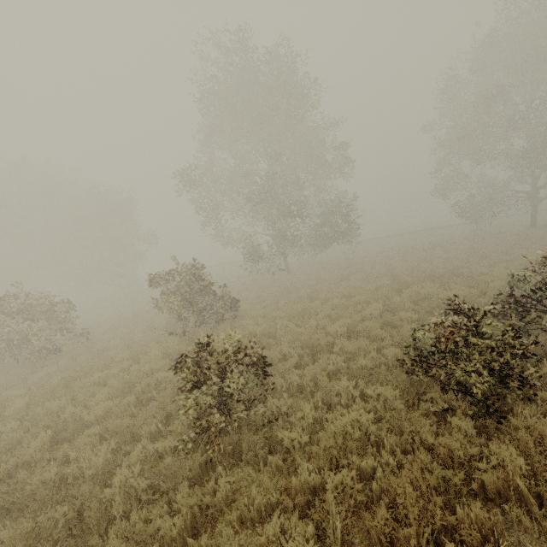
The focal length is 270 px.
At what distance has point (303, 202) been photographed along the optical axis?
65.4 feet

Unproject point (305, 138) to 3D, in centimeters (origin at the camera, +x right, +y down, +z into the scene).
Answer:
(287, -1206, 2450)

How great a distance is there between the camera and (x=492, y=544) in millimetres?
3025

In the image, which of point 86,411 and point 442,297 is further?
point 442,297

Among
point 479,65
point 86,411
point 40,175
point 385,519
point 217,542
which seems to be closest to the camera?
point 385,519

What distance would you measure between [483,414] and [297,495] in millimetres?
3376

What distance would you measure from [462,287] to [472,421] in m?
8.18

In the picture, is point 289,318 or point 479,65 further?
point 479,65

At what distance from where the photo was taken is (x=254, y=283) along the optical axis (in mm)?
21984

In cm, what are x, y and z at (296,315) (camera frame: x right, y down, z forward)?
(101, 189, 1225)

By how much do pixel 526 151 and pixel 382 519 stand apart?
26.7m

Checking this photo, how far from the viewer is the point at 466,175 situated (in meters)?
27.0

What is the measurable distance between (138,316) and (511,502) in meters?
16.7

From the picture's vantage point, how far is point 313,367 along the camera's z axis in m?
7.37

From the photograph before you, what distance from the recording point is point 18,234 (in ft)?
88.8

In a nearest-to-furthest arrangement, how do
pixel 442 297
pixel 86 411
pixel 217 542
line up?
pixel 217 542
pixel 86 411
pixel 442 297

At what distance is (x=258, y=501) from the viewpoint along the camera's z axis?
392 cm

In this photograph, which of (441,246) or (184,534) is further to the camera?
(441,246)

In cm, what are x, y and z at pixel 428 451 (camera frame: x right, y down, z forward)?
(260, 299, 458)

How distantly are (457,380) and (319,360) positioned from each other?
3.20m

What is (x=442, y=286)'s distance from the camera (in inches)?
489

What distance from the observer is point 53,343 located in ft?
39.2

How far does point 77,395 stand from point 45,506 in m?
4.60
